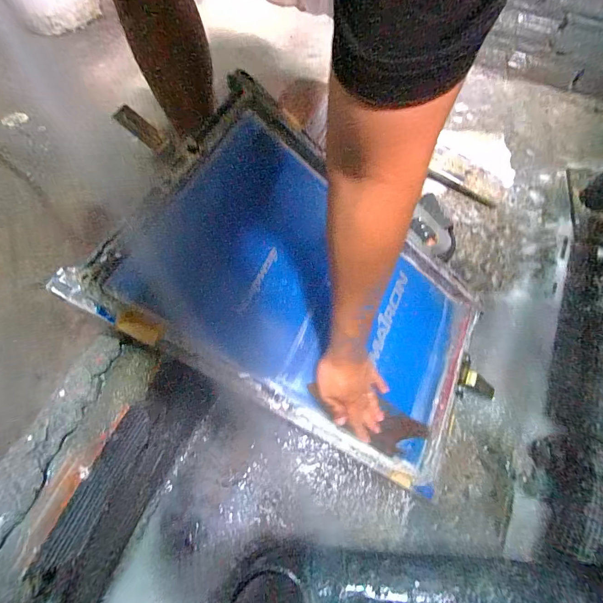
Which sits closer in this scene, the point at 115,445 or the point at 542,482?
the point at 115,445

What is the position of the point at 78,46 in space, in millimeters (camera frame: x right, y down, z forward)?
(-737, -842, 1108)

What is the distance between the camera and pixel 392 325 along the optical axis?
0.61 m

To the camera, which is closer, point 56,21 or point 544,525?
point 544,525

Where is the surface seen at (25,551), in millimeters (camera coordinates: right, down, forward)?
(-268, 243, 324)

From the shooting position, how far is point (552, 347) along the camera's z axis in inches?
27.65

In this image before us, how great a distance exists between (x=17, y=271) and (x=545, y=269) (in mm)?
1197

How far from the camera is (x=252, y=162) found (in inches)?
19.73

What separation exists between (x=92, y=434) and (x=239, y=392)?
280mm

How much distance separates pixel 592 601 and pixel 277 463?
51.2 cm

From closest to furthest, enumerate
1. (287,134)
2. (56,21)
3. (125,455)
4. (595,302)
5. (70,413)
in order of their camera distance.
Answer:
1. (70,413)
2. (125,455)
3. (287,134)
4. (595,302)
5. (56,21)

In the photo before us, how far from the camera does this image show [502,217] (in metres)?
0.83

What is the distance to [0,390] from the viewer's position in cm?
65.0

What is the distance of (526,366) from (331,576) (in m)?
0.54

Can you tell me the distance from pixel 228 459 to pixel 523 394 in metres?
0.58

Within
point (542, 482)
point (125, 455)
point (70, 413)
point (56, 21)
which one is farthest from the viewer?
point (56, 21)

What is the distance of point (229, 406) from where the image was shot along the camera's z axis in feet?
2.02

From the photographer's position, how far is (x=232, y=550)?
53.4cm

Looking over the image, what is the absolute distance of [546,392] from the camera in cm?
65.9

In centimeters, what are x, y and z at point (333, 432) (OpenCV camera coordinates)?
(4.5, 18.4, 46.9)

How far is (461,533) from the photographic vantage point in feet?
1.80

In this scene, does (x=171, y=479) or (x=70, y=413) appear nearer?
(x=70, y=413)

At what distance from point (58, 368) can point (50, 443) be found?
38.2cm
